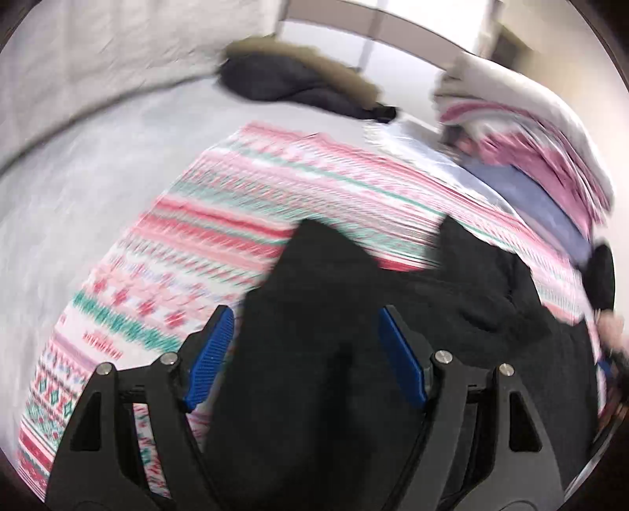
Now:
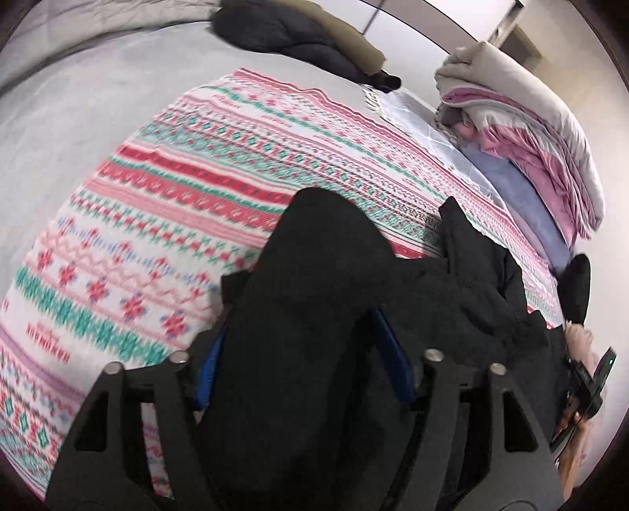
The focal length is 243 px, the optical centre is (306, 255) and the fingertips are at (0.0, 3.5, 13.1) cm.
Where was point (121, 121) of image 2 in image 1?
[150, 179]
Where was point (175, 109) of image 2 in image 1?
[195, 169]
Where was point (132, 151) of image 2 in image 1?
[166, 204]
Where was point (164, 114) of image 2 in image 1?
[186, 173]
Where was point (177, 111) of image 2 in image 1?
[197, 171]
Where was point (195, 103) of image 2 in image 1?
[212, 162]
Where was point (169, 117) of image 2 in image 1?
[191, 175]
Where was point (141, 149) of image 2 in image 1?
[173, 203]
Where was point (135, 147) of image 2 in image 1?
[168, 201]
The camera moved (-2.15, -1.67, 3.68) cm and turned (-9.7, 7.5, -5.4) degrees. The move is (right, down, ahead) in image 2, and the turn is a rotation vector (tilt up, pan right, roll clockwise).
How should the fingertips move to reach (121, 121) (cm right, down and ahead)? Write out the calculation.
In image 1: (150, 179)
Lens distortion: too large to triangulate
Estimated depth ≈ 16.0 cm
Right of the camera ≈ -18.5 cm
Down from the camera ≈ -13.4 cm
From the fingertips = (right, down, depth) - fingertips = (-18.5, -13.4, 16.0) - (0.0, 3.5, 13.1) = (-18.5, -16.9, 2.9) cm
If I closed now, would that point be between the fingertips? no
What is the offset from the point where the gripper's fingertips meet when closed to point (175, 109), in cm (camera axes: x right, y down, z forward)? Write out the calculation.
In image 1: (195, 169)
Lens distortion: too large to triangulate
Estimated depth ≈ 19.5 cm
Right of the camera ≈ -13.8 cm
Down from the camera ≈ -15.5 cm
From the fingertips = (right, down, depth) - fingertips = (-13.8, -15.5, 19.5) - (0.0, 3.5, 13.1) = (-13.8, -19.0, 6.4) cm
If I closed now, would that point be between the fingertips? no
